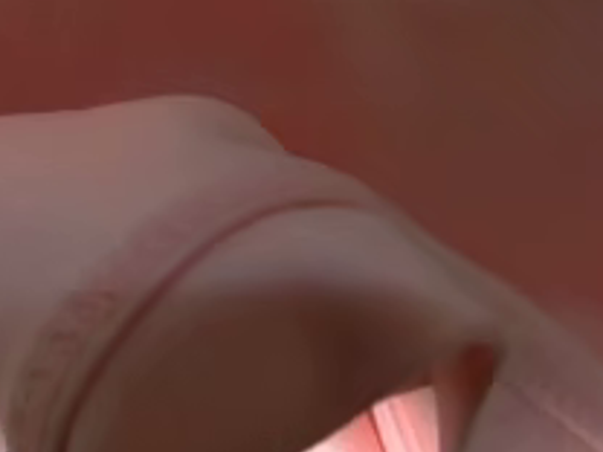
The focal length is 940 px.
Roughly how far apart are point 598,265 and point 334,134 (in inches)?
2.16

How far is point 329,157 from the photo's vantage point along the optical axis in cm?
18.7

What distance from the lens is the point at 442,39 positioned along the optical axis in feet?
0.601

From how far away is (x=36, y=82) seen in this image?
183 millimetres

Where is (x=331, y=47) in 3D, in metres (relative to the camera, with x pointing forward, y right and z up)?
(0.183, 0.005, 0.034)

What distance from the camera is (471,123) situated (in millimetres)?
187

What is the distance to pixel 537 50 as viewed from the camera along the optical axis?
0.184m

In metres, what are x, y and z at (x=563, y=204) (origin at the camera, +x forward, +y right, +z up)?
(0.191, 0.048, 0.005)

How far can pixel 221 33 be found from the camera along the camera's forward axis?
0.182 metres

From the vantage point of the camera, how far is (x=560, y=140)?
18.8 cm

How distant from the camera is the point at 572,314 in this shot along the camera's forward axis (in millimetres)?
195

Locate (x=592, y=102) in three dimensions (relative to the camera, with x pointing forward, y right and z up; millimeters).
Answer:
(187, 53, 23)

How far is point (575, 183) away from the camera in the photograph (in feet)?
0.624
